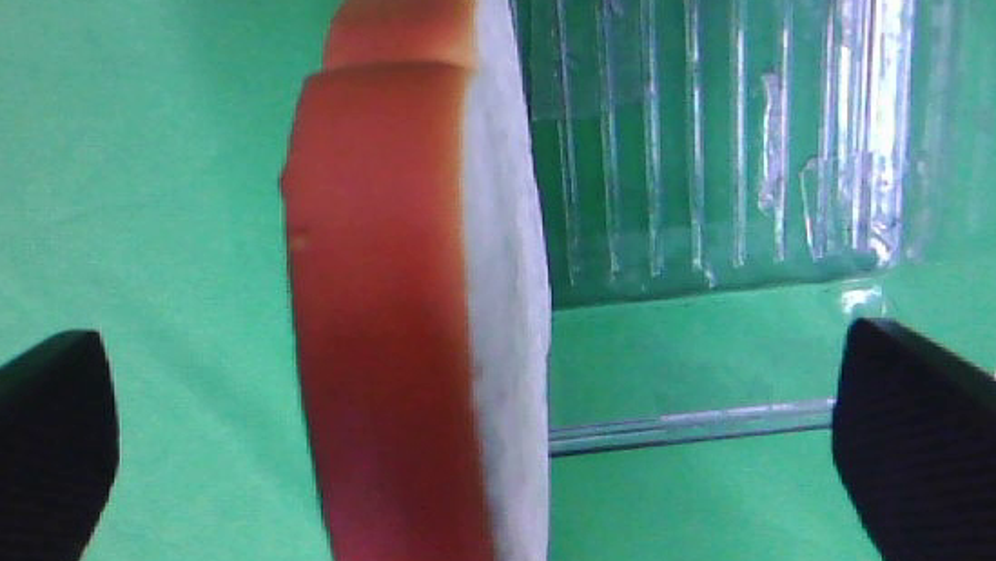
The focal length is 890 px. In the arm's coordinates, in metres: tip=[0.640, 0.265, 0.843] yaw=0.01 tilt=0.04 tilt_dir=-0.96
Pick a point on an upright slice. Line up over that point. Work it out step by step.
Upright slice: pixel (441, 356)
Spot straight below the gripper: (474, 388)
Error right in the image ≈ -0.005 m
Error up in the image ≈ 0.020 m
Image right, in the arm's axes = (cos(yaw), sin(yaw)) = (cos(0.01), sin(0.01)) = (1.000, 0.010)
Image up, in the arm's axes = (-sin(yaw), cos(yaw)) = (-0.010, 1.000)
Move = error right · image right + error up · image up = -0.005 · (1.000, 0.010) + 0.020 · (-0.010, 1.000) = (-0.005, 0.020) m
Goal = tip + move = (0.640, 0.265) + (-0.005, 0.020) = (0.635, 0.285) m
Length of the move = √((-0.005)² + 0.020²) = 0.021 m
Lined up before moving (within 0.02 m)? 0.021 ≥ 0.02, so no
